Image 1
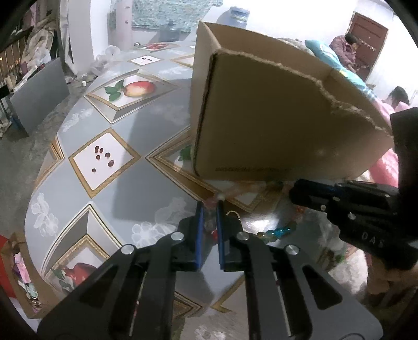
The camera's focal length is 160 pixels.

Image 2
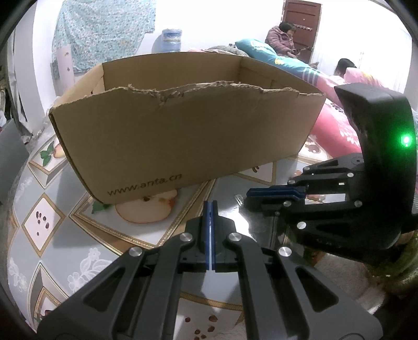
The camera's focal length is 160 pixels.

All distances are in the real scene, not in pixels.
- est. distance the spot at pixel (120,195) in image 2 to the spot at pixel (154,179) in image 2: 40 mm.
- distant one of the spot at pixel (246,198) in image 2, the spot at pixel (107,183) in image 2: The spot at pixel (246,198) in image 2.
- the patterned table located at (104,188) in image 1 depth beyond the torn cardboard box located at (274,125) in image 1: 35 mm.
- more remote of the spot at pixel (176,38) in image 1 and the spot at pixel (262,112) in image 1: The spot at pixel (176,38) in image 1.
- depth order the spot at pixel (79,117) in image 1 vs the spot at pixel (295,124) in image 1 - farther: The spot at pixel (79,117) in image 1.
